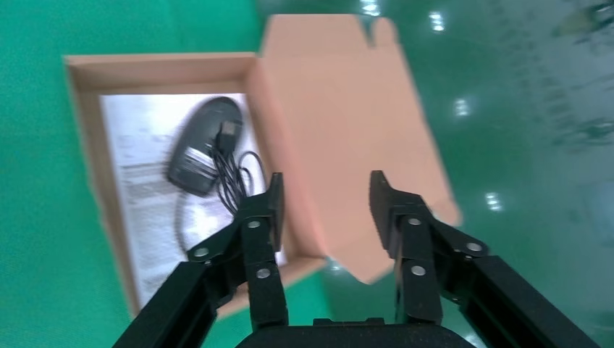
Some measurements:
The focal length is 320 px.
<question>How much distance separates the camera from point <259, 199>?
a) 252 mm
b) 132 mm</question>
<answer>b</answer>
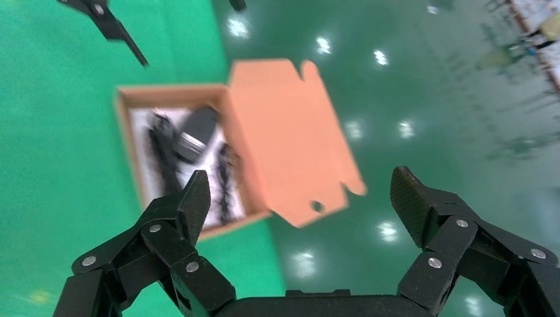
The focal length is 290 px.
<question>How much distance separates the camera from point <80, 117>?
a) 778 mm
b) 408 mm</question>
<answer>b</answer>
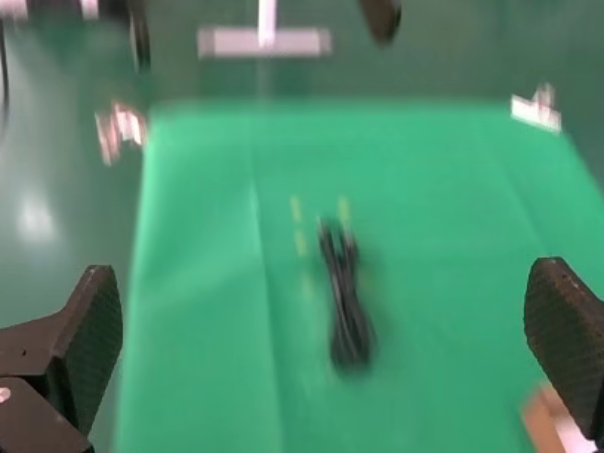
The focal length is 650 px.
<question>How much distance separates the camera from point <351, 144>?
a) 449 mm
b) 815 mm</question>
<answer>b</answer>
